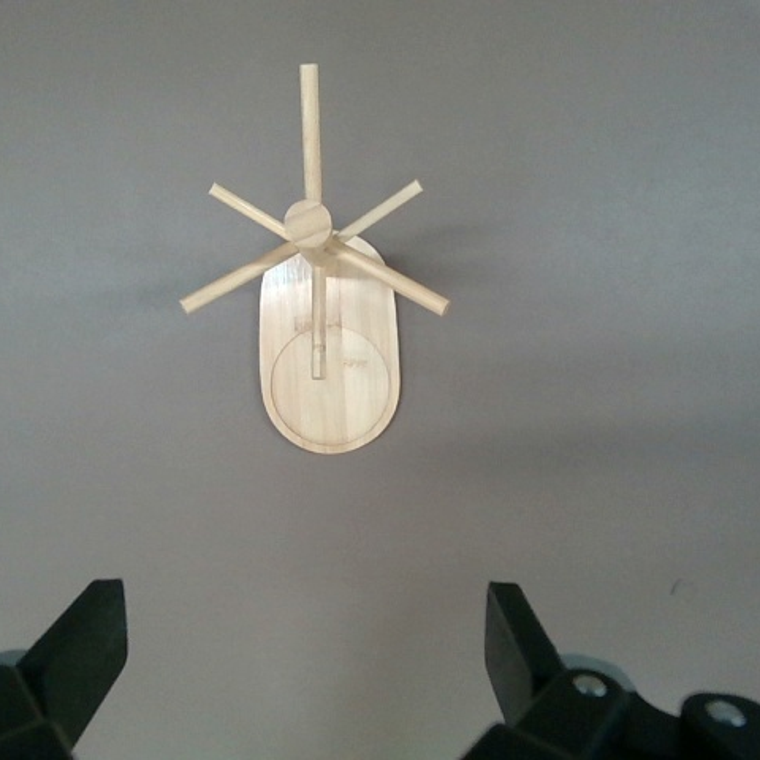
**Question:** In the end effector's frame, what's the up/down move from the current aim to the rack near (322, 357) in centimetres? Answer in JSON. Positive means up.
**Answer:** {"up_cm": 6}

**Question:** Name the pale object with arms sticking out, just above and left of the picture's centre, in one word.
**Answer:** Rack

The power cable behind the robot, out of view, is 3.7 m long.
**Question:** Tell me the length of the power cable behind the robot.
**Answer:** 3.7 m

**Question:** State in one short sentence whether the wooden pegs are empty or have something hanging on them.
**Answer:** The wooden pegs are empty.

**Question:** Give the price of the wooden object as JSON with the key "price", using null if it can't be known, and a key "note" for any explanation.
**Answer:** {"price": null, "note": "The price can't be told from the photo."}

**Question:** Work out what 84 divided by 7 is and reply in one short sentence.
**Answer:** 84 divided by 7 is 12.

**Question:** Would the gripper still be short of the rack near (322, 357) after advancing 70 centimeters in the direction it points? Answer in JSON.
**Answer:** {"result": false}

